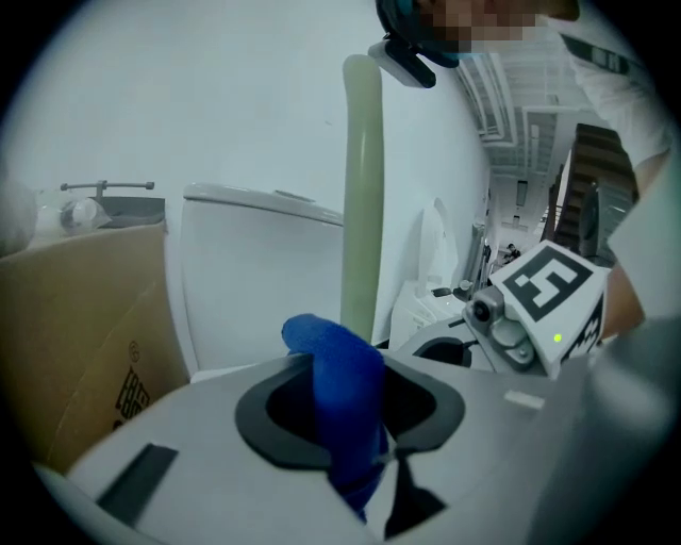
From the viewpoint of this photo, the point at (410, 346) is 5.7 inches away.
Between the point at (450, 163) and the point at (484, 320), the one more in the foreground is the point at (484, 320).
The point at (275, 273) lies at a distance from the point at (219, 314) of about 4.8 inches.
